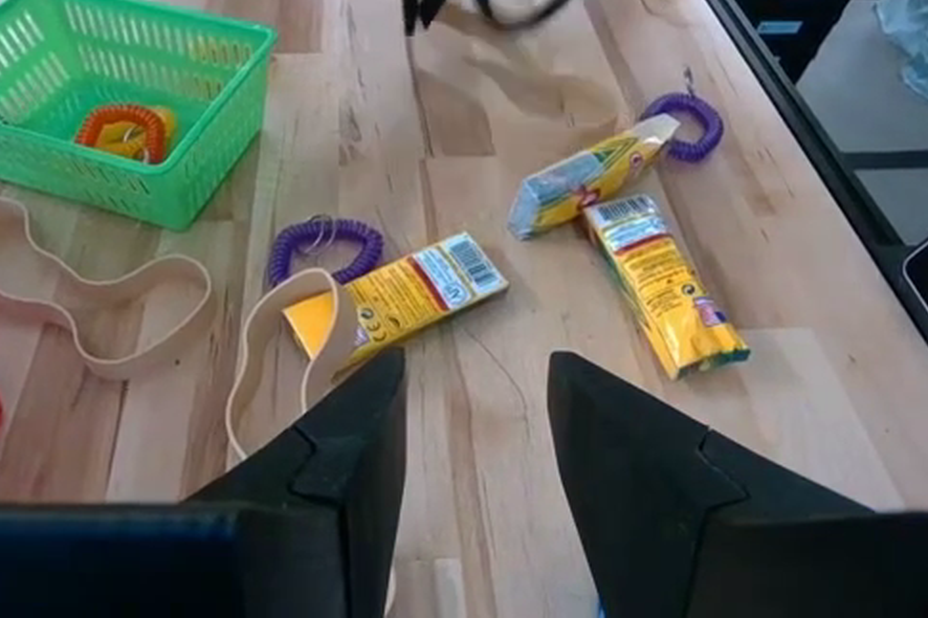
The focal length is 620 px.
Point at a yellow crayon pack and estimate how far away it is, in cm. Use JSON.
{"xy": [697, 343], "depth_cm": 25.7}
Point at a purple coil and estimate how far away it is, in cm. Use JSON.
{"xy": [303, 236], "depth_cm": 30.6}
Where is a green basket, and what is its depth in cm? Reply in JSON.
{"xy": [73, 50], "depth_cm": 36.4}
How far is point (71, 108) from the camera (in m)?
0.363
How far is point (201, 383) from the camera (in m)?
0.263
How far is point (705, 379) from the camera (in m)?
0.271
